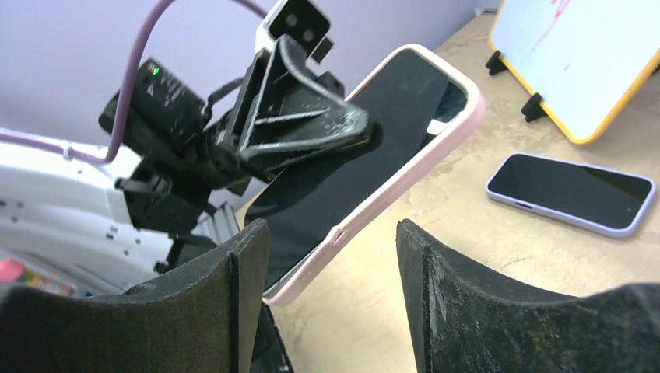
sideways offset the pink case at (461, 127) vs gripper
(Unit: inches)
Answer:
Estimate: 2.1 inches to the right.
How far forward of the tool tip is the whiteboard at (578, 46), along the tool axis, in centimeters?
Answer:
Something like 29.9 centimeters.
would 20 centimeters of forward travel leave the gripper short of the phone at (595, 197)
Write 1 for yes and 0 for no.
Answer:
0
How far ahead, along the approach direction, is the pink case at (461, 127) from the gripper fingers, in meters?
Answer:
Approximately 0.024 meters.
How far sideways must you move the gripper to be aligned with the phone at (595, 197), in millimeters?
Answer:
I'd say 272 millimeters to the right.
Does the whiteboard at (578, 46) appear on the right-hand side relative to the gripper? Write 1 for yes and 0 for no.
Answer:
1
